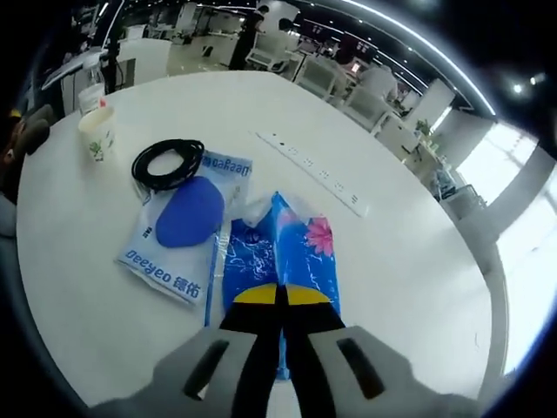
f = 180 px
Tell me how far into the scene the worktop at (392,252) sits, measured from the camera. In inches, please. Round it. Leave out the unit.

13

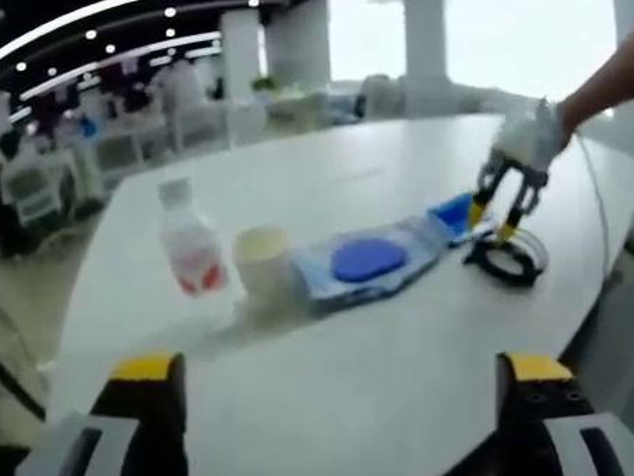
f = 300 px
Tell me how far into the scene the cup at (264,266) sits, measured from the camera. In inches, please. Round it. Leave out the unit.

12

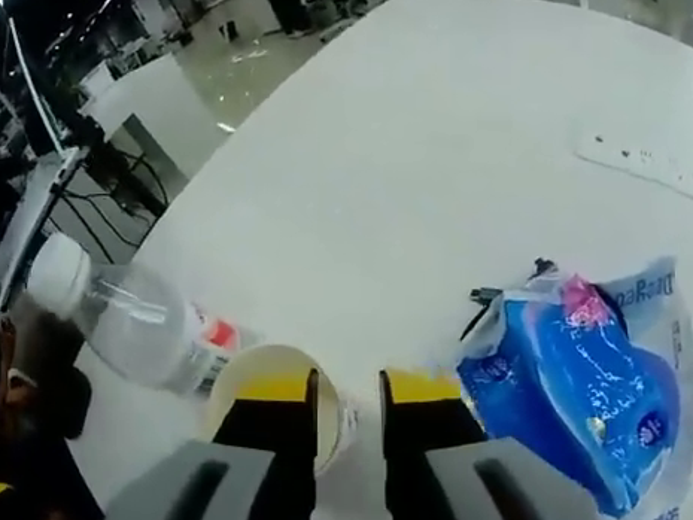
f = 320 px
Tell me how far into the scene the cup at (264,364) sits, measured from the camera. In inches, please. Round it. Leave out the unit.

6

